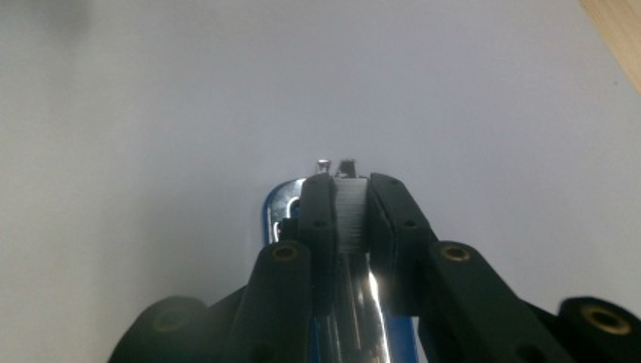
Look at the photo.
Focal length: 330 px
does the camera sit more than 20 in from pixel (421,53)
=> no
does the camera sit more than 4 in from pixel (522,189)
=> yes
does the camera sit more than 3 in from pixel (24,132)
=> yes
does the camera sit more than 7 in from pixel (401,226)
=> no
does the camera sit more than 4 in from pixel (587,103)
=> yes
does the camera sit more than 3 in from pixel (215,273)
=> yes
